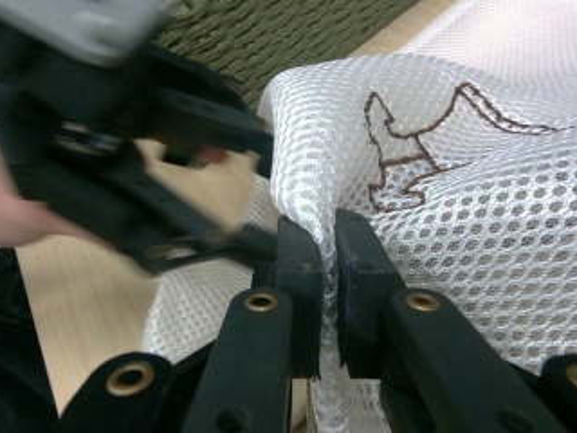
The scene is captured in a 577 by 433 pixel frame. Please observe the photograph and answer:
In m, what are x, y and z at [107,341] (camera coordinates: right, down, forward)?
(-0.123, 0.085, 0.261)

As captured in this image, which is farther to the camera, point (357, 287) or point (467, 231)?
point (467, 231)

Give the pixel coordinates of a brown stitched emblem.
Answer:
[435, 136]

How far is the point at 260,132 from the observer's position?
0.178 metres

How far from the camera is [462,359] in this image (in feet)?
0.189

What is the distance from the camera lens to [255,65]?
0.920 ft

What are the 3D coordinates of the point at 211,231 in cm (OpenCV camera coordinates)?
(-2.7, 0.5, 13.6)

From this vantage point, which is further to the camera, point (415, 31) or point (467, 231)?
point (415, 31)

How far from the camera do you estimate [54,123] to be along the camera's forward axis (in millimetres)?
124

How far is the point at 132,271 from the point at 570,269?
0.262 metres

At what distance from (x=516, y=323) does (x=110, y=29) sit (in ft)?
0.448

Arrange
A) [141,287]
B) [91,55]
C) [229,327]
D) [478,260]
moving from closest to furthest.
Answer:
[229,327] → [91,55] → [478,260] → [141,287]

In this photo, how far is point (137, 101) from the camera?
0.151 meters

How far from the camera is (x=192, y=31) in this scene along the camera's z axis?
9.38 inches

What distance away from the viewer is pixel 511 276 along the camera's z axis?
0.112 meters

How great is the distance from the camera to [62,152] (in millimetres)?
127

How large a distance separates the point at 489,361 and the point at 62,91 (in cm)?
12.4

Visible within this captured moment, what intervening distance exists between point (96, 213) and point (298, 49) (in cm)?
21.9
